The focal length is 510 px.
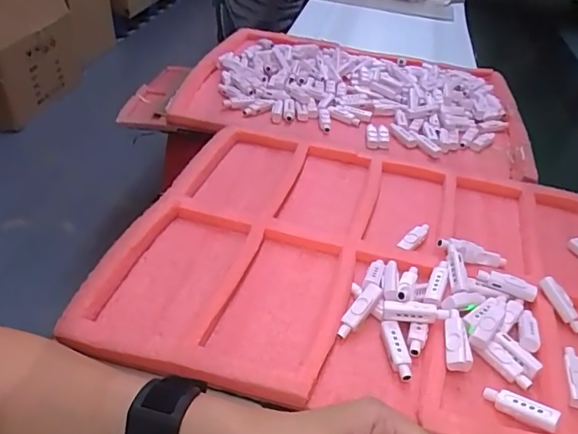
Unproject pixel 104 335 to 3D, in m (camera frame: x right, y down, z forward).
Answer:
(-0.143, 0.093, 0.403)

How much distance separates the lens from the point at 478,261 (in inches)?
19.34

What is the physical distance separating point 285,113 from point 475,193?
0.955 ft

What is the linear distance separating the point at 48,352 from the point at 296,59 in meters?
0.629

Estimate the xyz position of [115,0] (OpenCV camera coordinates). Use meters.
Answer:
(-0.836, -1.048, 2.621)

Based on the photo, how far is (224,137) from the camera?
2.182ft

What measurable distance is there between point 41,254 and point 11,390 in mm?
1488

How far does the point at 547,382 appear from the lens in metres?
0.391

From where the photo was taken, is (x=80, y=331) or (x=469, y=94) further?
(x=469, y=94)

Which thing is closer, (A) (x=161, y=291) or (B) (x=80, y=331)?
(B) (x=80, y=331)

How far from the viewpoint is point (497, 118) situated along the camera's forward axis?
2.521 feet

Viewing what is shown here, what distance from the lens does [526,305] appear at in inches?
17.92

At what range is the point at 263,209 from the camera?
0.546 metres

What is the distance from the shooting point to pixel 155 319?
430mm

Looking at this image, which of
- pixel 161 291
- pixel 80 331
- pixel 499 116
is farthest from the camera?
pixel 499 116

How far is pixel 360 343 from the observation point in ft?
1.391

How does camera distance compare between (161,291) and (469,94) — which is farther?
(469,94)

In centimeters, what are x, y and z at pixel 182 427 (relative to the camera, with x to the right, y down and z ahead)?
(-6.6, 13.0, 31.1)

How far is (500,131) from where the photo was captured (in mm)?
748

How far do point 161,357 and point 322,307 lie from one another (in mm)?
143

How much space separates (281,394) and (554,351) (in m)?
0.244

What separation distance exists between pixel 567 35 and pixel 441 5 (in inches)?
15.94

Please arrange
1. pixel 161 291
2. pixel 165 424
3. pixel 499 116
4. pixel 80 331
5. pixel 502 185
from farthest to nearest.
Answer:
1. pixel 499 116
2. pixel 502 185
3. pixel 161 291
4. pixel 80 331
5. pixel 165 424
